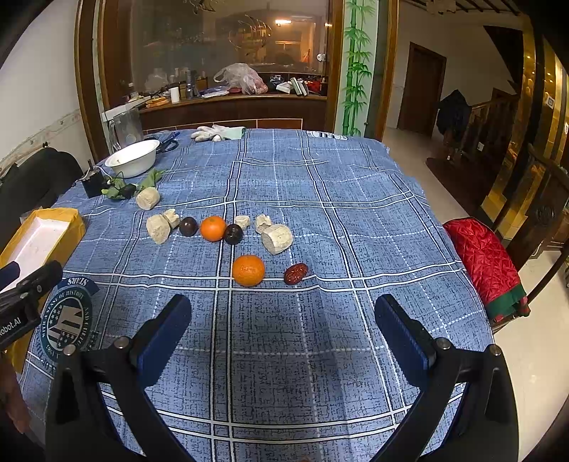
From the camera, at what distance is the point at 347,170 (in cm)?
41.6

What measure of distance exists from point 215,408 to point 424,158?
347.8cm

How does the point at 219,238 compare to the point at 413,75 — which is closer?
the point at 219,238

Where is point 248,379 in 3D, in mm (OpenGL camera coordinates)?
(-29, -125, -158)

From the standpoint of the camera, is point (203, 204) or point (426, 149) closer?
point (203, 204)

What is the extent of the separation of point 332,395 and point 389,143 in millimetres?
3445

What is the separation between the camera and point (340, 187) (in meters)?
0.392

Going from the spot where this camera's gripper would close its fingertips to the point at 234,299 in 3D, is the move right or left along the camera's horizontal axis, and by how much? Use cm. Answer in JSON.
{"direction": "left", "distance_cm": 5.0}

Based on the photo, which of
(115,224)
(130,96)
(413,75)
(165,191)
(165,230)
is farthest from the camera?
(413,75)

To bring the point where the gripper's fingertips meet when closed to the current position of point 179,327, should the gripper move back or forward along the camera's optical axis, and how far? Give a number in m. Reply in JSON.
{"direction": "back", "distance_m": 0.042}

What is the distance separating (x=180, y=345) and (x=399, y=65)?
15.484 feet

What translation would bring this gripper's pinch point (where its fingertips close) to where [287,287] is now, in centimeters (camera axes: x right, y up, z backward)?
(0.5, -2.1, -10.5)

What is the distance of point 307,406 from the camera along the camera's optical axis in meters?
0.141

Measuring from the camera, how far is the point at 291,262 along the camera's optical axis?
0.261 meters

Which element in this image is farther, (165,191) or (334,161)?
(334,161)

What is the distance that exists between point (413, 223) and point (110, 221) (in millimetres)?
517

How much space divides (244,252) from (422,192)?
36.2cm

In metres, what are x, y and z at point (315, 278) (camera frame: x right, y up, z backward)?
(0.038, -0.049, -0.243)

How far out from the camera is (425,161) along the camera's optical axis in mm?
2488

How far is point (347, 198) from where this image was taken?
0.366m

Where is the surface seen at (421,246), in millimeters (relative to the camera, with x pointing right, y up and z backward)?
(203, -18, -271)

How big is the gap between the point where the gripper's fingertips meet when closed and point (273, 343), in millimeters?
86

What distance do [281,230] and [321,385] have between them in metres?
0.177

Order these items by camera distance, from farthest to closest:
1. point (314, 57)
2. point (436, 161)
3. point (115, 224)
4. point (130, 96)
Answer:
point (436, 161) > point (130, 96) > point (314, 57) > point (115, 224)

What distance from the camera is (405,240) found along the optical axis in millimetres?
285

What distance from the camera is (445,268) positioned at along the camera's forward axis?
9.27 inches

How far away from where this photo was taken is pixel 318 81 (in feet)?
2.640
